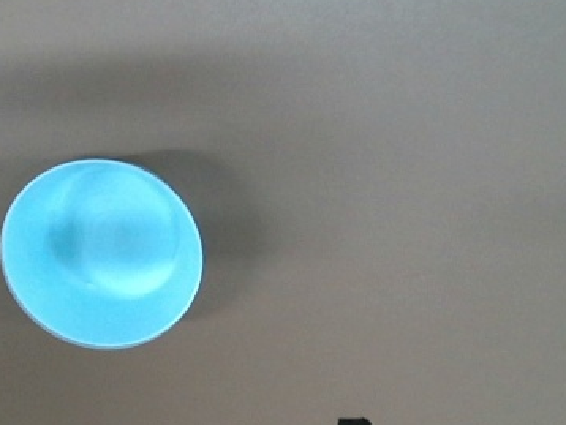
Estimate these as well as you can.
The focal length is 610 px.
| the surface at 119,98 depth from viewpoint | 37 cm |
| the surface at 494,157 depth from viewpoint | 40 cm |
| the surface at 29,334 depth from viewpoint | 41 cm |
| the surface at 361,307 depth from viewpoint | 42 cm |
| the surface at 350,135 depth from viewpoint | 39 cm |
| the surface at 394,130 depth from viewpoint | 39 cm |
